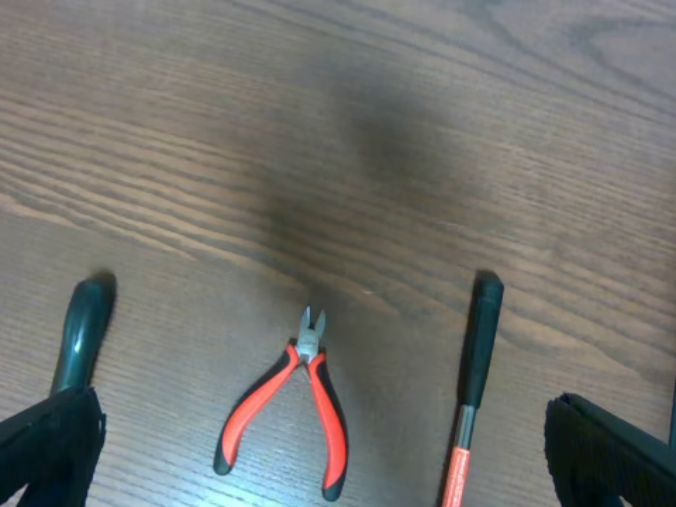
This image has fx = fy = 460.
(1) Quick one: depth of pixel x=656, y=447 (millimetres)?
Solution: 72 millimetres
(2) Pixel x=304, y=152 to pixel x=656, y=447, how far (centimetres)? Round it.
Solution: 28 centimetres
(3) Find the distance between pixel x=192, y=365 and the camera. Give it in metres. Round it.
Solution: 0.28 metres
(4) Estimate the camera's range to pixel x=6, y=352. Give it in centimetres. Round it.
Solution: 27 centimetres
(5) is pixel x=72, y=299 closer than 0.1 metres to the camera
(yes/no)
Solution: No
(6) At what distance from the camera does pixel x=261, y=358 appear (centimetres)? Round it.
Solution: 28 centimetres
